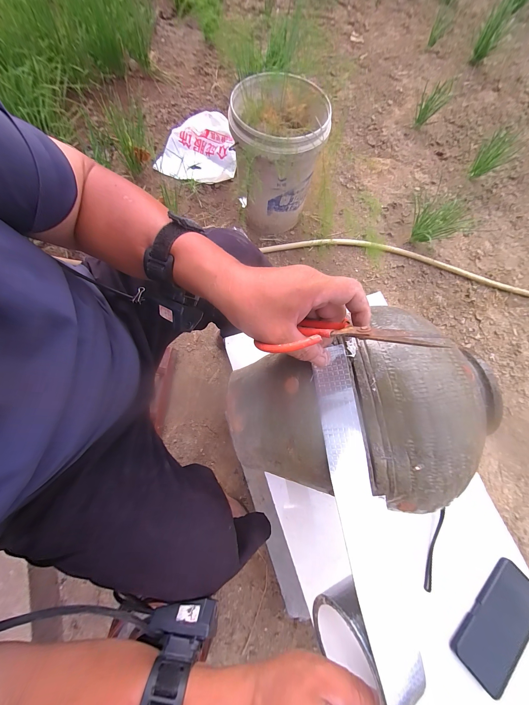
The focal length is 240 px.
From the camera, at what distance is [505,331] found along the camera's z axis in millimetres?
925

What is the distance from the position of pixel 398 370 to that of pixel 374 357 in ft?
0.079

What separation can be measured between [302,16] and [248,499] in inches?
99.08

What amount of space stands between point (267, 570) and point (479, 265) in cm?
137.6

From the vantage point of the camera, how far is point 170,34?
131.2 cm

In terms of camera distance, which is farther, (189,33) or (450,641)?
(189,33)

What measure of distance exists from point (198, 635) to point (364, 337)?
35.2cm

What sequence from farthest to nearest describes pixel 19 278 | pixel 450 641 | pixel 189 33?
pixel 189 33 → pixel 450 641 → pixel 19 278

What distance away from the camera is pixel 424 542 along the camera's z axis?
39.4 cm

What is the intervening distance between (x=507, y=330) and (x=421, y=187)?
731mm

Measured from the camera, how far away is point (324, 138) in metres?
0.696

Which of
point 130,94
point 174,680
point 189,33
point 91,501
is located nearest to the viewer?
point 174,680

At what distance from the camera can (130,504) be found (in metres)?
0.290

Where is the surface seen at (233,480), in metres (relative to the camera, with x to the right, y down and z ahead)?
(-0.096, 0.393, 0.726)

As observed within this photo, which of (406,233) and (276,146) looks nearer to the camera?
(276,146)

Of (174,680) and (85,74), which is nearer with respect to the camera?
(174,680)

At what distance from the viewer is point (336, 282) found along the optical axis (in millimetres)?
199

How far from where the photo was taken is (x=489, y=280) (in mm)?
977

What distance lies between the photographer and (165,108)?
3.843 ft

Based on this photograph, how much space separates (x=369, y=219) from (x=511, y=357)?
782mm

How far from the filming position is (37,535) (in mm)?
279

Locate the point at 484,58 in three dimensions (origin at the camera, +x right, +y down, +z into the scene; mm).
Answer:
(1195, -1602, 1288)

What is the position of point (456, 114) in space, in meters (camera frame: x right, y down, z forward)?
(0.988, -1.224, 1.221)
